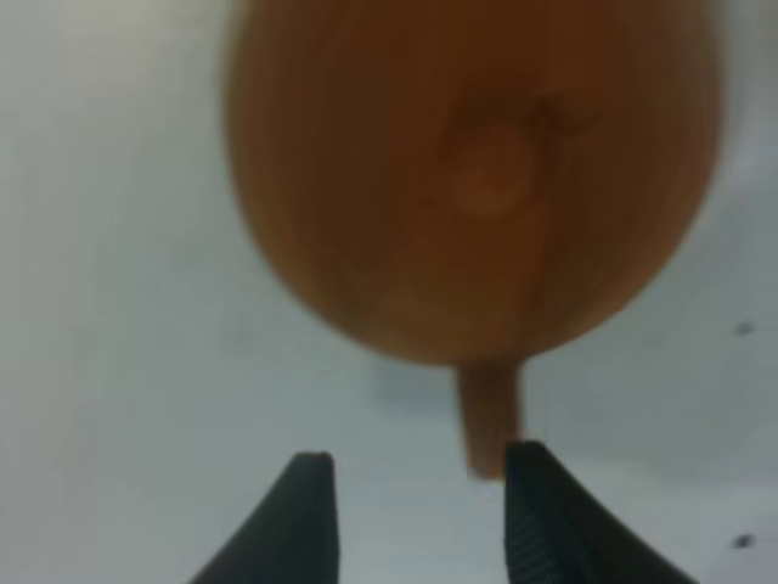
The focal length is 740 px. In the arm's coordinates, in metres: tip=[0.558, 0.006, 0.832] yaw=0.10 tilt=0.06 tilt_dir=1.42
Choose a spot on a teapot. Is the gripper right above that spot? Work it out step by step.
Teapot: at (474, 183)
Where the gripper would land: (387, 309)
Gap right in the picture ≈ 0.020 m
Gap up in the picture ≈ 0.033 m
Picture right, in the arm's axes = (cos(yaw), sin(yaw)) = (cos(0.10), sin(0.10)) = (0.995, 0.100)
Picture up, in the arm's axes = (-sin(yaw), cos(yaw)) = (-0.100, 0.995)
Move = gap right × picture right + gap up × picture up = 0.020 × (0.995, 0.100) + 0.033 × (-0.100, 0.995) = (0.017, 0.035) m
Target = tip + move = (0.558, 0.006) + (0.017, 0.035) = (0.575, 0.041) m
Distance to move = √(0.017² + 0.035²) = 0.039 m
Lined up (within 0.02 m)? 0.039 ≥ 0.02, so no
